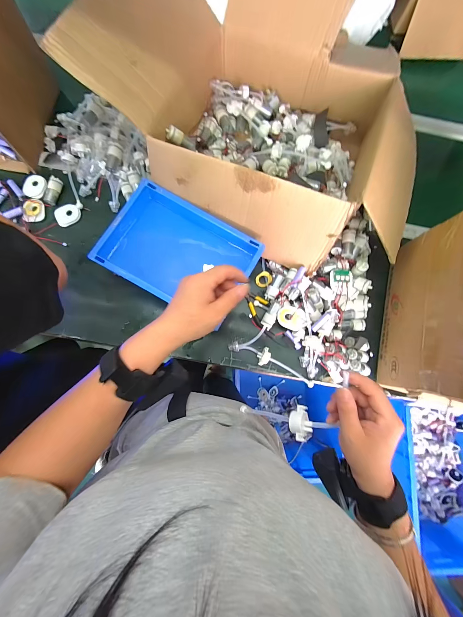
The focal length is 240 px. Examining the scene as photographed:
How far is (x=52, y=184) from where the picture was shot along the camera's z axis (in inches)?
23.42

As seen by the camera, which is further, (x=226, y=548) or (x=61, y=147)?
(x=61, y=147)

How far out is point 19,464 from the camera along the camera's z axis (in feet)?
0.706

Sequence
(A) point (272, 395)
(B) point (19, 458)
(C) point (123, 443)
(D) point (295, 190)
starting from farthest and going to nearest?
(A) point (272, 395)
(D) point (295, 190)
(C) point (123, 443)
(B) point (19, 458)

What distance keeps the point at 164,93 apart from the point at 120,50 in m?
0.089

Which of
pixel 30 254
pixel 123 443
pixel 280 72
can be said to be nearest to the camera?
pixel 30 254

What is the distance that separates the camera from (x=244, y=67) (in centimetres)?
62.5

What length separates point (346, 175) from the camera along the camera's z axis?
1.811 feet

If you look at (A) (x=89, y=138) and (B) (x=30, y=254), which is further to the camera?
(A) (x=89, y=138)

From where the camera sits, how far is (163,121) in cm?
50.8

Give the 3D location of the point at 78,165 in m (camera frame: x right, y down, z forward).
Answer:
(-0.389, -0.362, 0.613)

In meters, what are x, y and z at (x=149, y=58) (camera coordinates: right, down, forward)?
(-0.155, -0.474, 0.456)

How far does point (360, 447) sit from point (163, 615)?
0.707 feet

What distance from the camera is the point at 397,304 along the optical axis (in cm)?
53.4

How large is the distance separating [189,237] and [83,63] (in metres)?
0.334

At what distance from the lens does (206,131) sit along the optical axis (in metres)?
0.593

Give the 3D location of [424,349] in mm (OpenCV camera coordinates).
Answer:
(333, 71, 417)

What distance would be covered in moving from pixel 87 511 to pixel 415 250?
0.667 meters

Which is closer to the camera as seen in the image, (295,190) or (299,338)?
(295,190)

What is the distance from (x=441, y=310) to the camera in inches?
15.67

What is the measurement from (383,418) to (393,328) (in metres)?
0.355

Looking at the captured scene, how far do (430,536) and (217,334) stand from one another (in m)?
1.225

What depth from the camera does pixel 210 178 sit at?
477 millimetres
